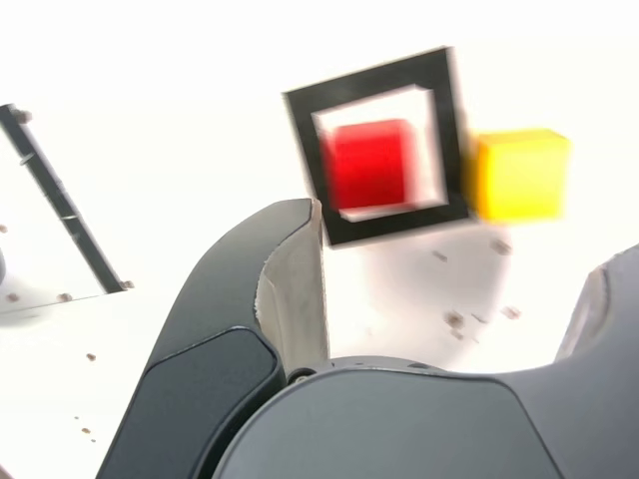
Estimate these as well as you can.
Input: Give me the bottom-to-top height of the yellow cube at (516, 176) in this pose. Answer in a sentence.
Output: I'd say 41 mm.
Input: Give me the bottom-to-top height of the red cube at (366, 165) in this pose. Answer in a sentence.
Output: It's 41 mm tall.
